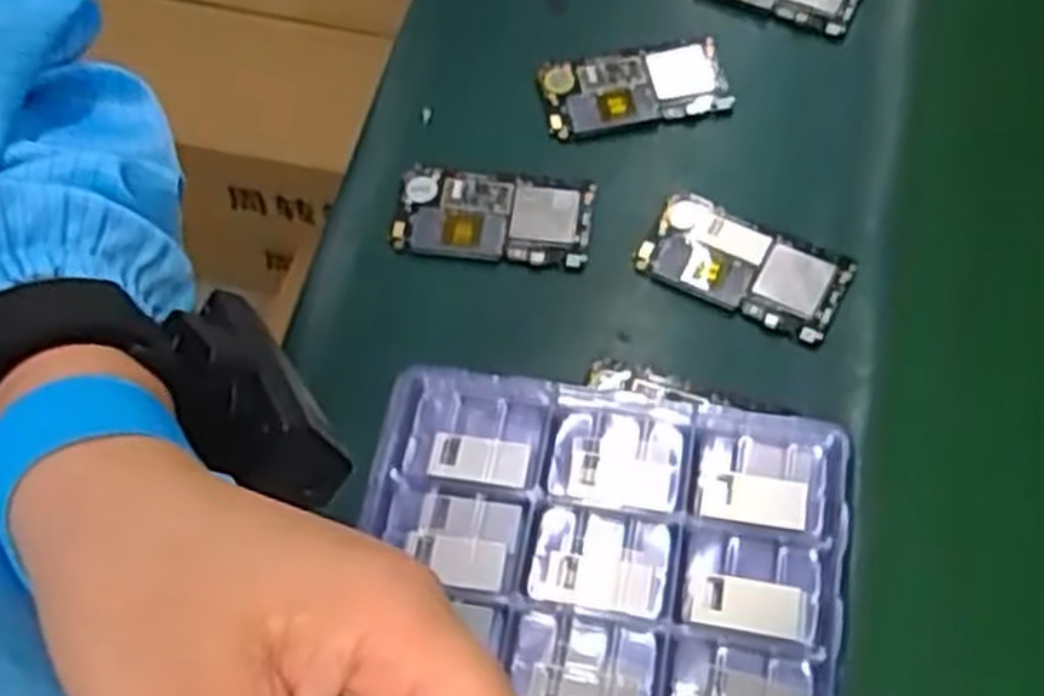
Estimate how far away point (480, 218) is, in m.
0.671
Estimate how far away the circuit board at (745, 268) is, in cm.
65.8
